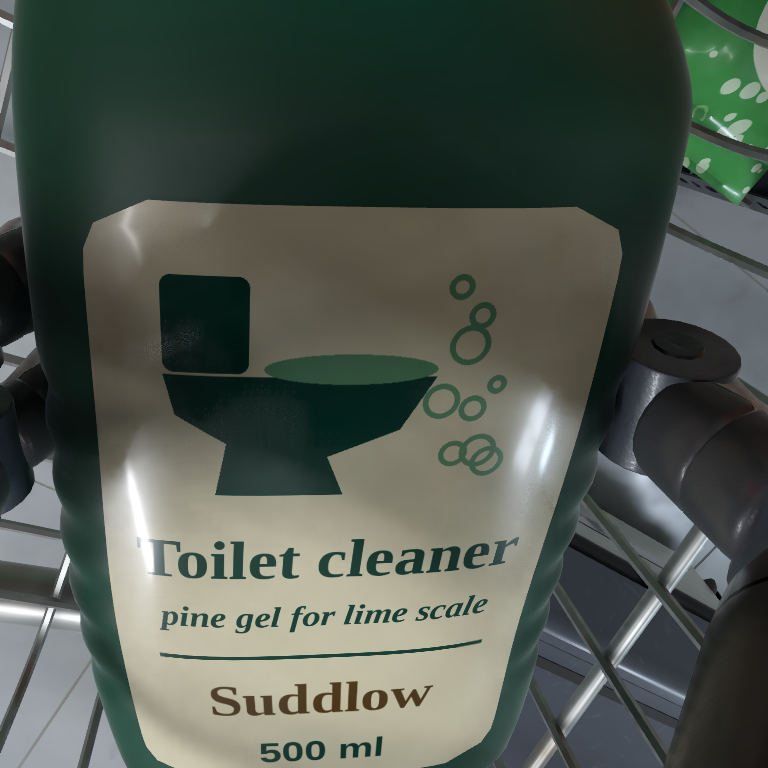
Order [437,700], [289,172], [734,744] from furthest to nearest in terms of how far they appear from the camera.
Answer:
[437,700] → [289,172] → [734,744]

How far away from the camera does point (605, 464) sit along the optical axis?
0.846m

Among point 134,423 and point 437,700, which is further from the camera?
point 437,700

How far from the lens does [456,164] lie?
0.079 meters

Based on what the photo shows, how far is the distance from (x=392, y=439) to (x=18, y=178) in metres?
0.057

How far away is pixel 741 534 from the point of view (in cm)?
8.8

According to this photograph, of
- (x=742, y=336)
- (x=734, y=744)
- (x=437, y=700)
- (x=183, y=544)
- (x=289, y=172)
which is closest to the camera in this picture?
(x=734, y=744)

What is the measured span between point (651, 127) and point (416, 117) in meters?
0.028

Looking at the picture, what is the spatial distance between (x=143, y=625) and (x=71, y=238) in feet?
0.200

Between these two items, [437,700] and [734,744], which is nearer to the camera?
[734,744]

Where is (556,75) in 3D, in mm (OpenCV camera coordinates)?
(19, -33, 77)

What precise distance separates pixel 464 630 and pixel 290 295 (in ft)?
0.211

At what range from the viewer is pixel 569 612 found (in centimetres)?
18.1

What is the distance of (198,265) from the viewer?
0.082 metres

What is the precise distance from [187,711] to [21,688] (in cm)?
12.5

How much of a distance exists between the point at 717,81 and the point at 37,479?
71.7 cm

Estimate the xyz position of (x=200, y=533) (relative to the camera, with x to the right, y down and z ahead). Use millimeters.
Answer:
(-26, 21, 101)

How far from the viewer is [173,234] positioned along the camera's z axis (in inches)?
3.15

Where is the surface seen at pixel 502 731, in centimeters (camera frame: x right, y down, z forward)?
(2.3, 6.7, 13.8)

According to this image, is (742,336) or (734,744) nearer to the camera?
(734,744)

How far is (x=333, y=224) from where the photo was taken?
0.263 feet

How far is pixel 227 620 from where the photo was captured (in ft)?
0.358

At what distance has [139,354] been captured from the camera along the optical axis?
0.088 metres
